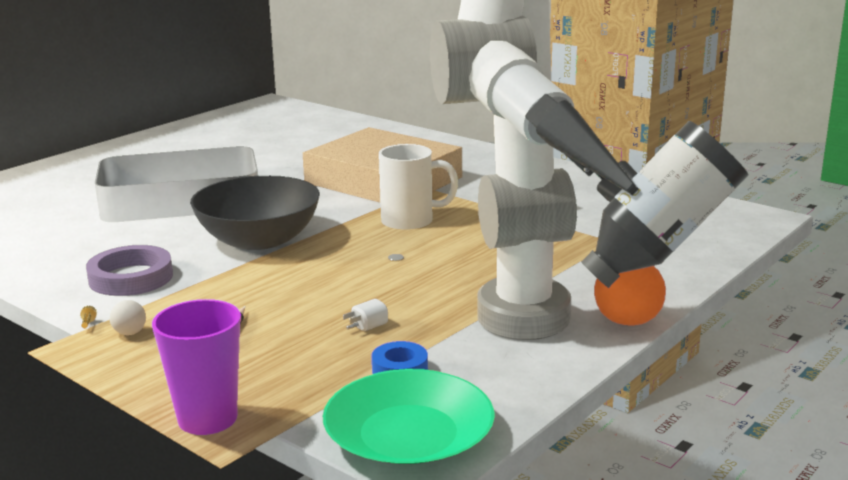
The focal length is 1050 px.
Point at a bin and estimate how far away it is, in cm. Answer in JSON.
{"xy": [164, 170], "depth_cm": 163.3}
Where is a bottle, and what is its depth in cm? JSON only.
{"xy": [664, 204], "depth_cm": 78.6}
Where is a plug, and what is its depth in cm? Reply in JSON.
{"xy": [367, 315], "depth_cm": 117.2}
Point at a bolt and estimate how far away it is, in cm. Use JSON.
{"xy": [87, 315], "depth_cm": 120.2}
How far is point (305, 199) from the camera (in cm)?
146.2
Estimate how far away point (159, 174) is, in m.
1.63
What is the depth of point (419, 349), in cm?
110.4
